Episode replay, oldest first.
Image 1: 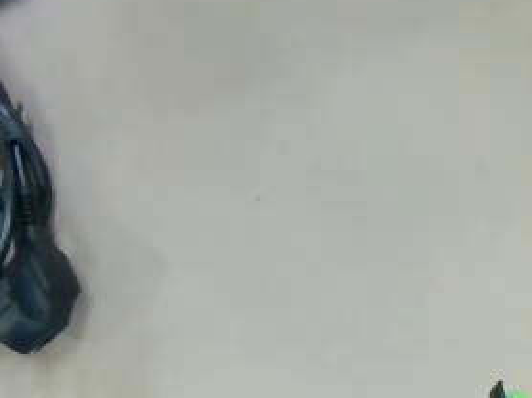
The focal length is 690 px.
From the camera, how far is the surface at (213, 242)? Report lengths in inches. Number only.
11.9
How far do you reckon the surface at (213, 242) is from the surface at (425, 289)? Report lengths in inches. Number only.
3.7
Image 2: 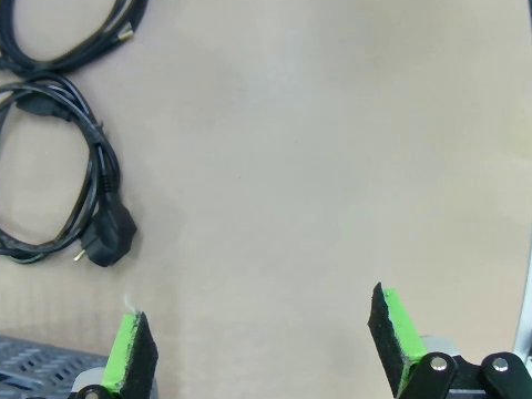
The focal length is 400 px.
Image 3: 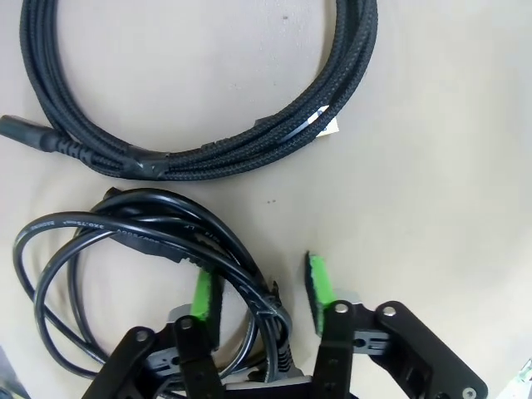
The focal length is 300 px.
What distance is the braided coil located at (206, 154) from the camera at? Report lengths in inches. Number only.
4.7
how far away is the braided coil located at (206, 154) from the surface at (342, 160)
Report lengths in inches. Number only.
2.4
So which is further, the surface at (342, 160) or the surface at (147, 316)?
surface at (147, 316)
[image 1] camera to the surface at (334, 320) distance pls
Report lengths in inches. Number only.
11.6
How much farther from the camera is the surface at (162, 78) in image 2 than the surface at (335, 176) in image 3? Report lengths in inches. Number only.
6.5
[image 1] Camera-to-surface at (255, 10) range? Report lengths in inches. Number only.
12.1
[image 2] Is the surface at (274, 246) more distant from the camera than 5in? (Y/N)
Y
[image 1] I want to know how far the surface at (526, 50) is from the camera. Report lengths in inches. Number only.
11.7
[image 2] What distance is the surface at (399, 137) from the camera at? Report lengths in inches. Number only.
11.8
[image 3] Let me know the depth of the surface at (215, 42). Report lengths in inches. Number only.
4.5
